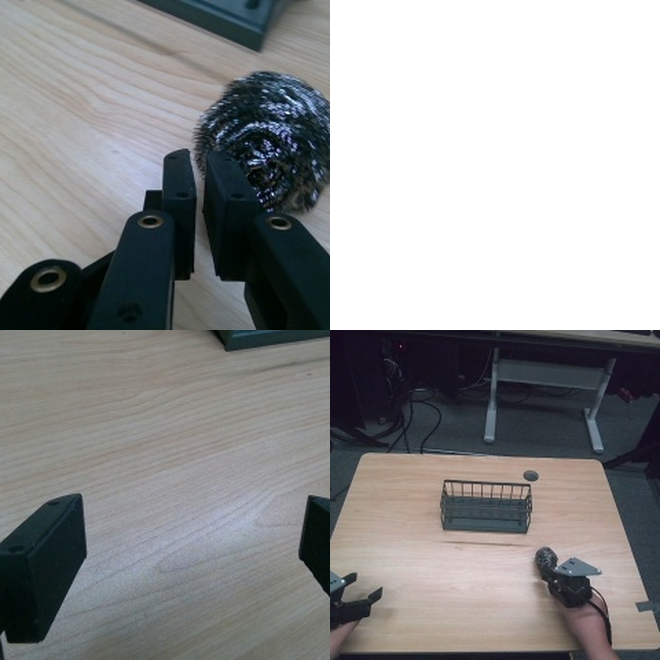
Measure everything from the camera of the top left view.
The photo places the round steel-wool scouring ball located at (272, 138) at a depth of 10.0 centimetres.
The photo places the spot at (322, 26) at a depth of 21.6 centimetres.
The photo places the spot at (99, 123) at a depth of 16.1 centimetres.
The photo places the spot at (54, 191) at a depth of 13.8 centimetres.
